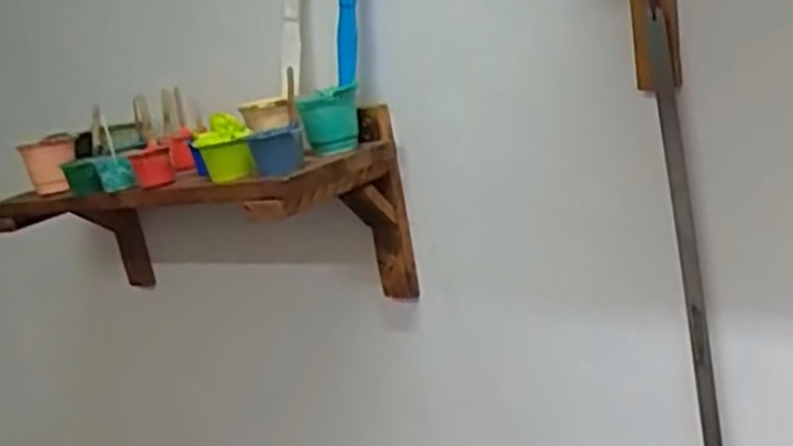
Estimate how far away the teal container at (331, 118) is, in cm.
101.2
